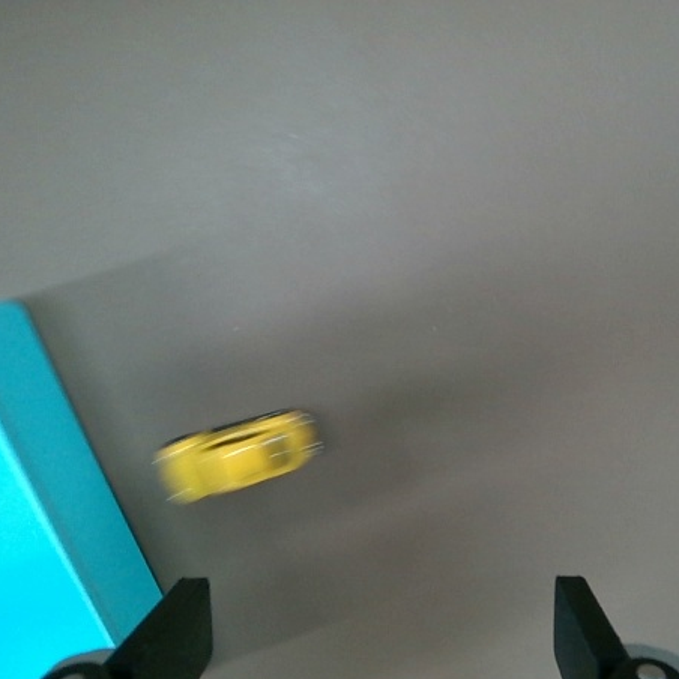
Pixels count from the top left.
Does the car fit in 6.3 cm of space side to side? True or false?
true
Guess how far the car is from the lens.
around 40 cm
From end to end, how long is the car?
around 12 cm
